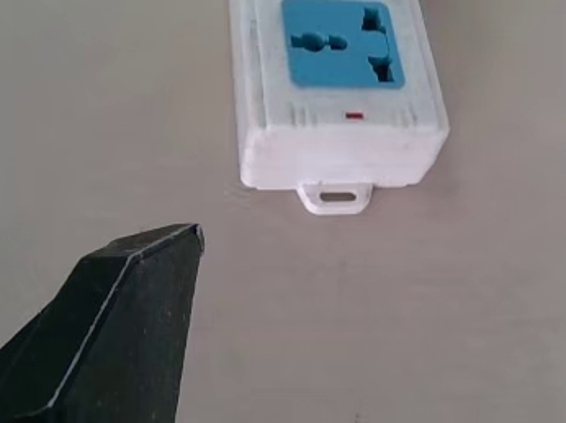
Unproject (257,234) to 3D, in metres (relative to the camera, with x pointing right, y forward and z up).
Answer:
(-0.007, 0.200, -0.007)

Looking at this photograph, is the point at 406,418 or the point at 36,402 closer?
the point at 36,402

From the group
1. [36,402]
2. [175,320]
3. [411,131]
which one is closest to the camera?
[36,402]

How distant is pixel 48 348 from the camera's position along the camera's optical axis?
67mm

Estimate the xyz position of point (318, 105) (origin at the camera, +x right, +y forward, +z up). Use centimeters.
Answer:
(1.0, 17.2, 2.8)

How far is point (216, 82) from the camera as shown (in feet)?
0.723

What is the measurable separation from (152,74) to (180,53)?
0.013 meters

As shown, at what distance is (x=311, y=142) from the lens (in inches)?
6.88

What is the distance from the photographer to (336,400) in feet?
0.594

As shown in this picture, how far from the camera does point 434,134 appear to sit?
176 millimetres

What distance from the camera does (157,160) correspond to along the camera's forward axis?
0.204m

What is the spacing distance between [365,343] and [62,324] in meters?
0.132

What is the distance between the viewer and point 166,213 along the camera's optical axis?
19.7cm

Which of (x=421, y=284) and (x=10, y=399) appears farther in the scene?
(x=421, y=284)

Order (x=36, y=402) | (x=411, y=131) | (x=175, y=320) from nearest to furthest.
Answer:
1. (x=36, y=402)
2. (x=175, y=320)
3. (x=411, y=131)

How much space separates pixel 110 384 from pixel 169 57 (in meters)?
0.168

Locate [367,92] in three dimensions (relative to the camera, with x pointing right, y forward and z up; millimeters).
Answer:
(23, 175, 33)

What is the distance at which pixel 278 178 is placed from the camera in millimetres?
191

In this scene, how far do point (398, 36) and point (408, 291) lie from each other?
78mm

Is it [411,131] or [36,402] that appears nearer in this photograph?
[36,402]

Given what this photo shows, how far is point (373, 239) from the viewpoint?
0.205 meters

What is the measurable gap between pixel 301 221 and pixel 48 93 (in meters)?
0.088

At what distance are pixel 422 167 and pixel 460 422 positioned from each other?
0.074 meters
